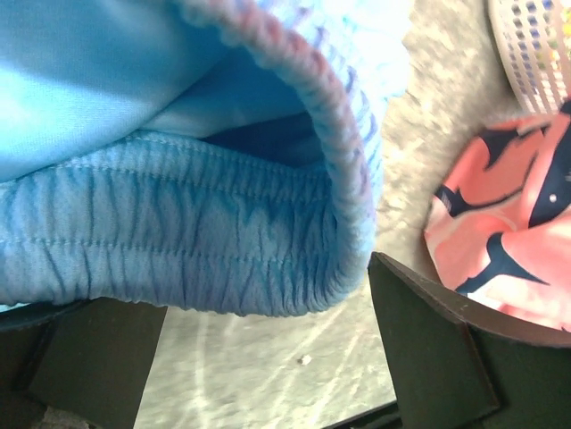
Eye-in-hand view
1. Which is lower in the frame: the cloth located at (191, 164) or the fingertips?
the fingertips
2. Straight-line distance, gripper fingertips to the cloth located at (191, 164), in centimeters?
6.1 centimetres
